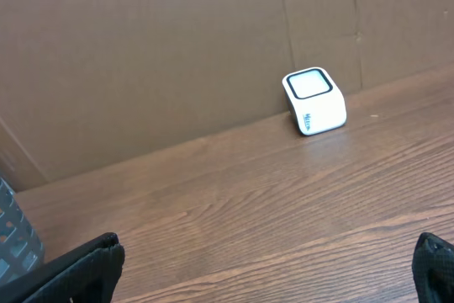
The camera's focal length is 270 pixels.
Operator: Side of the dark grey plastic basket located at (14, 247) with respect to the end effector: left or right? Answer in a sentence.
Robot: The side of the gripper that the dark grey plastic basket located at (14, 247) is on is the left.
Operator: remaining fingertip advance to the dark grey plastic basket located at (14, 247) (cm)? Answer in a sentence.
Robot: The forward distance from the fingertips along the gripper's pointing direction to the dark grey plastic basket located at (14, 247) is 15 centimetres.
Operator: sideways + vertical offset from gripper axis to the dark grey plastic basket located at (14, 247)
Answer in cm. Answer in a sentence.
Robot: To line the gripper up with the dark grey plastic basket located at (14, 247) in its own frame, it should move 27 centimetres left and 15 centimetres down.
